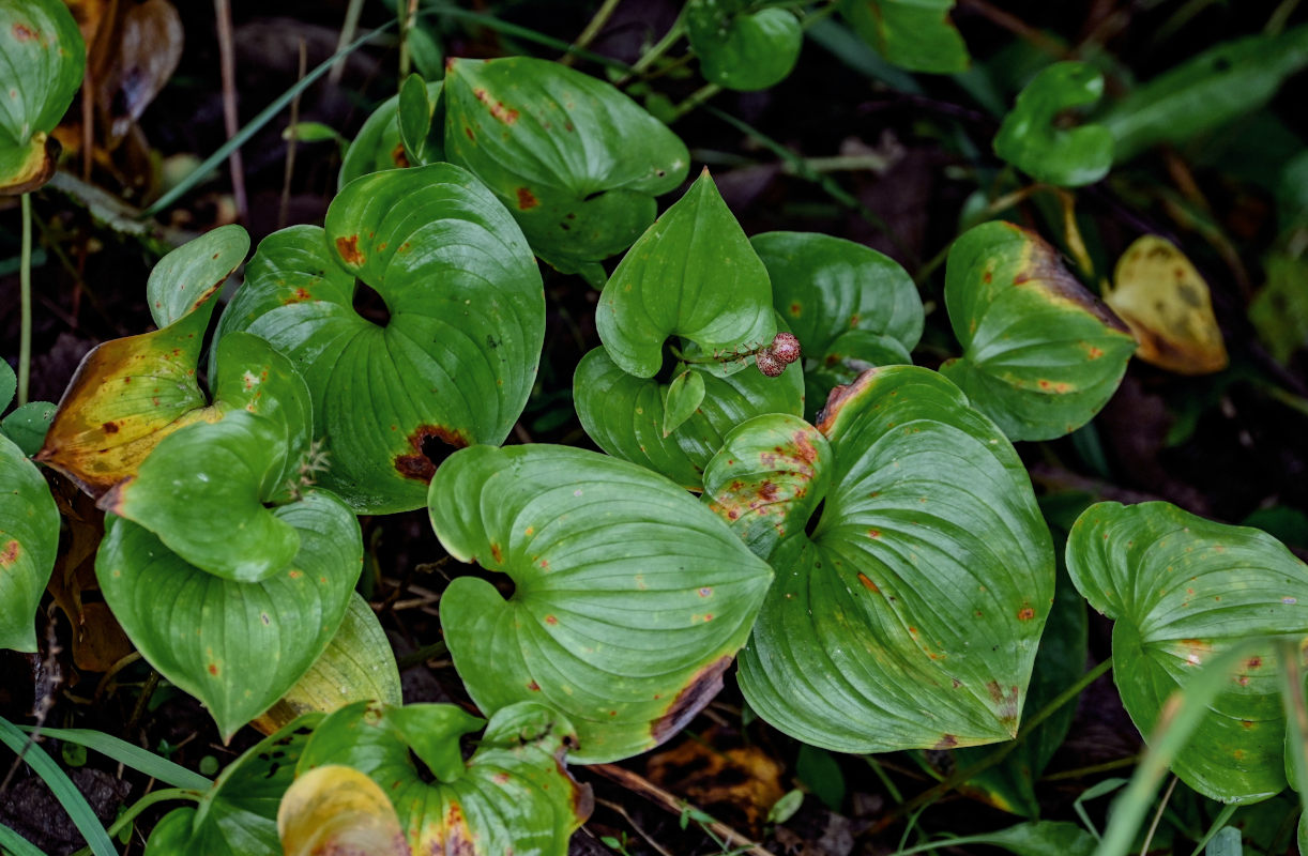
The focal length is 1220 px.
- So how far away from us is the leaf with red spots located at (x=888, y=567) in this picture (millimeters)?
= 226
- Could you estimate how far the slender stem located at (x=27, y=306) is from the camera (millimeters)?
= 264
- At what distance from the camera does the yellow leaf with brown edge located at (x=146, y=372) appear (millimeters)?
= 219
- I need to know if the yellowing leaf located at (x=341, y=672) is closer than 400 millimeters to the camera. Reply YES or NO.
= YES
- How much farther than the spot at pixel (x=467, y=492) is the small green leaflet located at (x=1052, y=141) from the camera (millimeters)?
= 95
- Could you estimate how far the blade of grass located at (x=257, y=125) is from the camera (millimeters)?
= 279
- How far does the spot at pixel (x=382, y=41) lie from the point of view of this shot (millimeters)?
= 344
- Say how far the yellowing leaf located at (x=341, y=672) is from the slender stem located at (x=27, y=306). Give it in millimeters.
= 115
